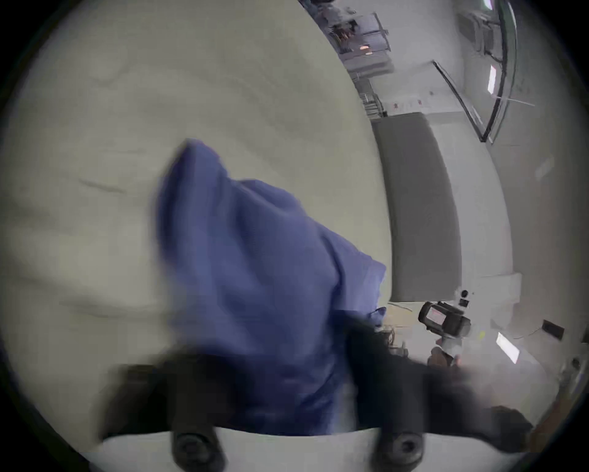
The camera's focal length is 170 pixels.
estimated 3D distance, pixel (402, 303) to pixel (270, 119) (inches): 45.9
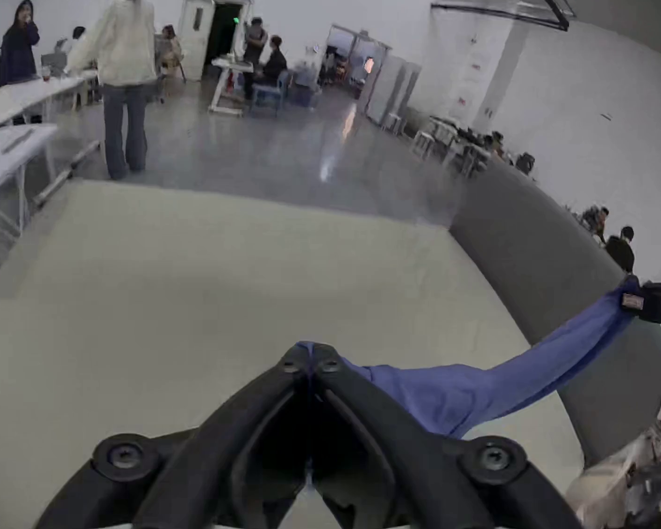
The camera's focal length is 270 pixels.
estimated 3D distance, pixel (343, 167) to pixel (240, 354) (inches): 112.5
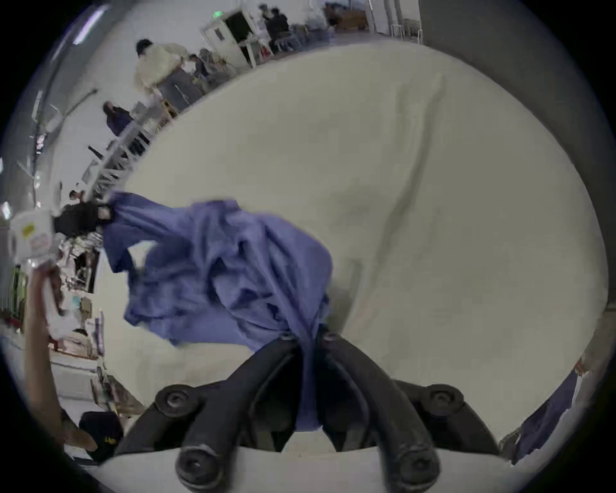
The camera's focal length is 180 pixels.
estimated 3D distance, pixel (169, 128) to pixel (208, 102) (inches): 15.9
